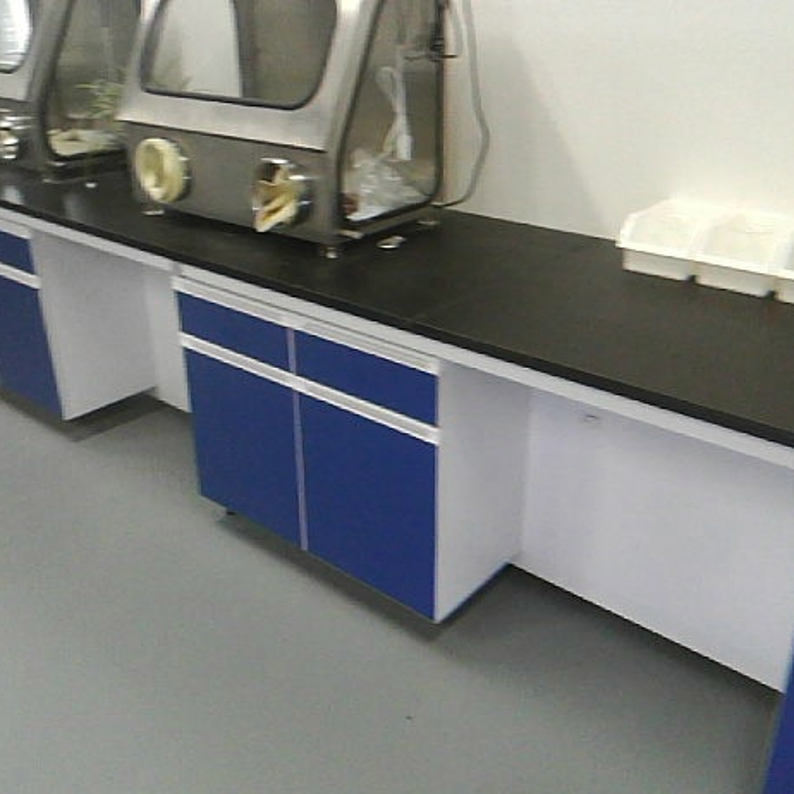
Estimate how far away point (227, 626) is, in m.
1.946
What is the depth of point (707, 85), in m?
1.785
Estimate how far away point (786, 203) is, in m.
1.754
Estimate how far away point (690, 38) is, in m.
1.774
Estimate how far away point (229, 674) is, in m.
1.786
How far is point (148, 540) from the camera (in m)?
2.266
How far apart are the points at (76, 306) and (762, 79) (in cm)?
197.3
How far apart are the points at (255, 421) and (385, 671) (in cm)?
63.9
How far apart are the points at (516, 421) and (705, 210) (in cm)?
62.2
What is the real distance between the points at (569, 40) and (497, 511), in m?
1.092
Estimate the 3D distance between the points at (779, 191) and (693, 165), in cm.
19.1
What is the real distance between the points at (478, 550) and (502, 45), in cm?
121.1
